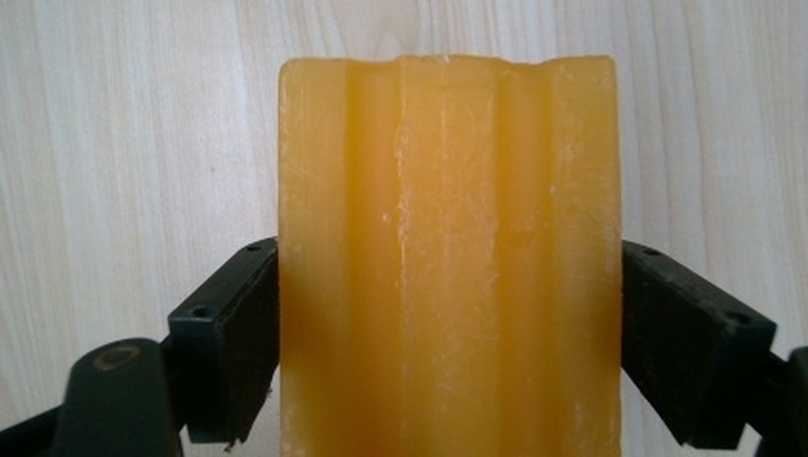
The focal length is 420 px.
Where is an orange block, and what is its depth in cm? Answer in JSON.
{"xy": [448, 258], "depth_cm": 7.7}
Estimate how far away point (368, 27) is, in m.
0.167
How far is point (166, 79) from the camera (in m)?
0.169
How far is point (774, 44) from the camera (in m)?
0.165
